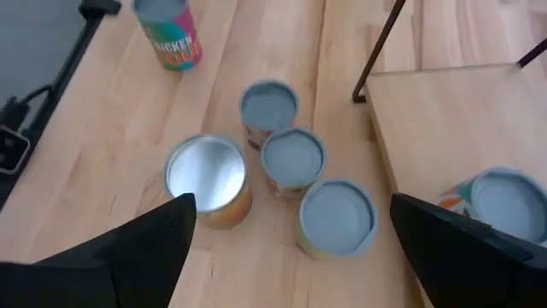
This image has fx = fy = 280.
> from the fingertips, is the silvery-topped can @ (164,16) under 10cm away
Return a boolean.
False
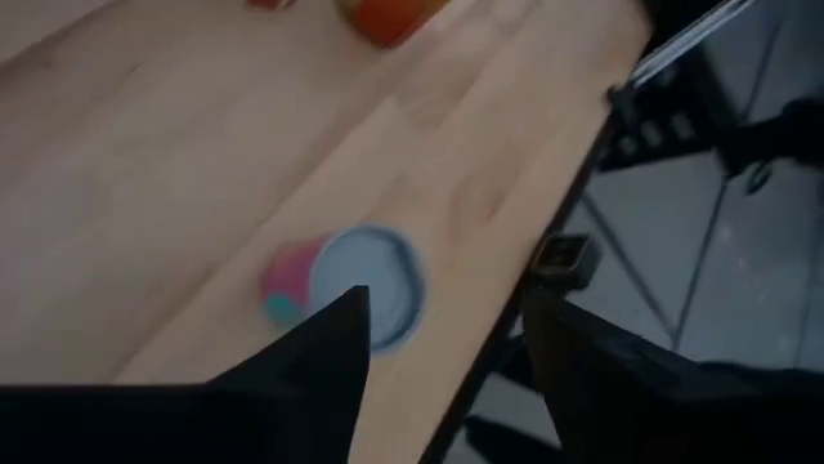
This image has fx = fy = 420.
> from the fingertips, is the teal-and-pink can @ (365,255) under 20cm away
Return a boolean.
True
